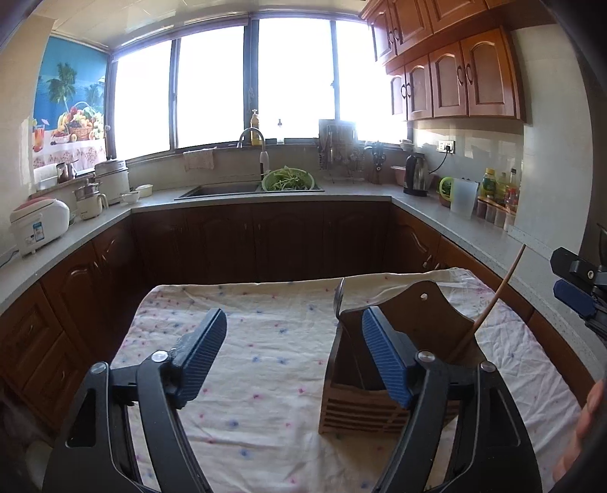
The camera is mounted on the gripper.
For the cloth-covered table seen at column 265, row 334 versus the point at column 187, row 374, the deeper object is the cloth-covered table seen at column 265, row 334.
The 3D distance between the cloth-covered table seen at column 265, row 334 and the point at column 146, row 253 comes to 116.1 cm.
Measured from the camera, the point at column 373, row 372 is 18.1 cm away.
